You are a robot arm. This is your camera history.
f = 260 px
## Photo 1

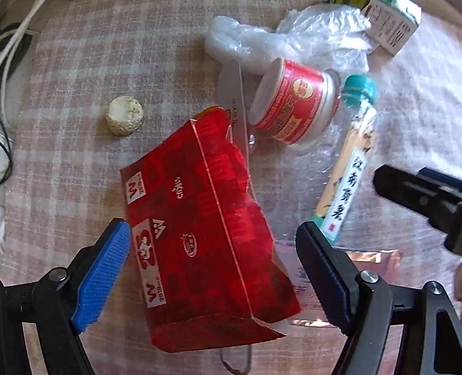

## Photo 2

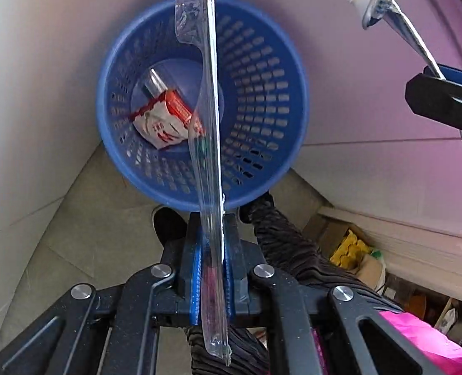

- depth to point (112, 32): 239 mm
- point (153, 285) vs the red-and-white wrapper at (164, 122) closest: point (153, 285)
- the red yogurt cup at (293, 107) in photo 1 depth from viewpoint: 158 mm
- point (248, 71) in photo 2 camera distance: 373 mm
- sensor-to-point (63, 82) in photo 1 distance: 224 mm
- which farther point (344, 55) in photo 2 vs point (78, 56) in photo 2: point (344, 55) in photo 2
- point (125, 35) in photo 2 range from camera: 197 mm
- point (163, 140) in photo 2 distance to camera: 433 mm
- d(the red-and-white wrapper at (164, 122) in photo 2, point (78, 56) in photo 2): 201 mm
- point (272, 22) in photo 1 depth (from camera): 241 mm
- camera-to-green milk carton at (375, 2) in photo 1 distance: 185 mm
